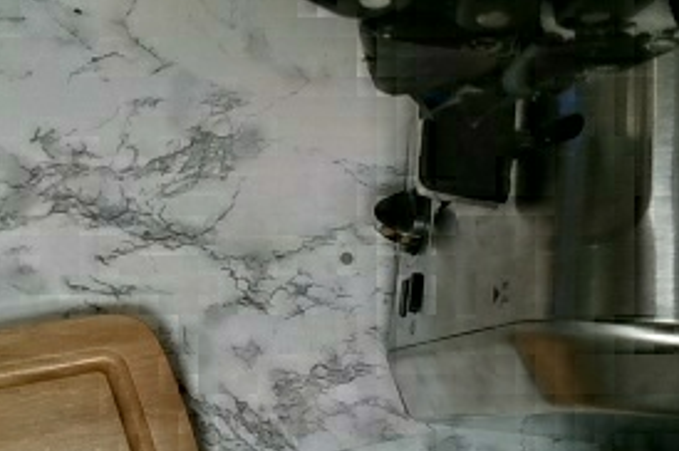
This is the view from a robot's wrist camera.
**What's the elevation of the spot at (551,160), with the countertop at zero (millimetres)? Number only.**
165

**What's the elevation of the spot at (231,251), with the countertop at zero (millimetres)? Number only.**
0

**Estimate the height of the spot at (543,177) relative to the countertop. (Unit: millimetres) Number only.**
162

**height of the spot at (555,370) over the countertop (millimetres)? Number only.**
159

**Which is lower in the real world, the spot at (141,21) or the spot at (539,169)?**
spot at (141,21)

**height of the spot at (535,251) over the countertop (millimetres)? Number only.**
159

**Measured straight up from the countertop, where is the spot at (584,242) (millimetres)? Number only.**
171

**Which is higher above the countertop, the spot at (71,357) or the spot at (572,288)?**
spot at (572,288)

